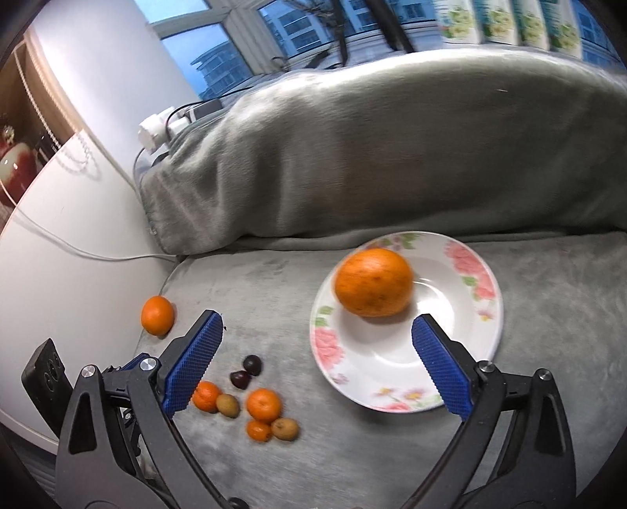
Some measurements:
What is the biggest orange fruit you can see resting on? It is resting on a white plate with pink flowers around the rim.
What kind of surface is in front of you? It is a soft surface covered in grey fabric, below some windows.
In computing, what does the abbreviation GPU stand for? Graphics processing unit
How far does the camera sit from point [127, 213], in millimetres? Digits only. 393
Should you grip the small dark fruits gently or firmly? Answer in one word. Gently
